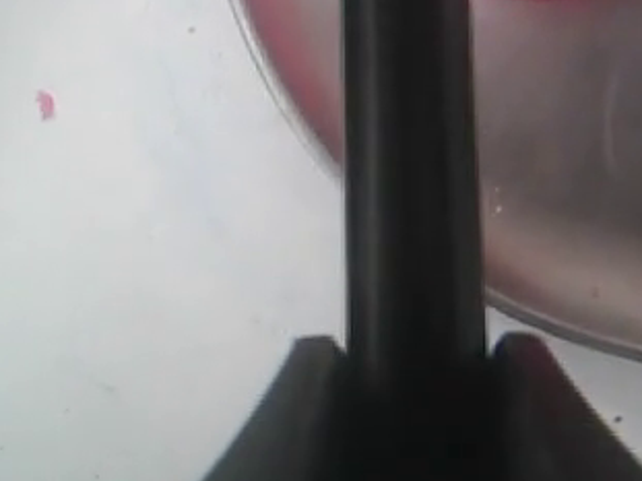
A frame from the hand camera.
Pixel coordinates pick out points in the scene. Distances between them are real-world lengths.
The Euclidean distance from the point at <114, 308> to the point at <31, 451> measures 45 mm.
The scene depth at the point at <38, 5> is 287 mm.
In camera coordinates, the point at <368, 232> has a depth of 110 mm.
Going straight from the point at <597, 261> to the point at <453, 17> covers 134 mm.
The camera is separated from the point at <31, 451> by 285 mm.
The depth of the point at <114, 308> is 278 mm.
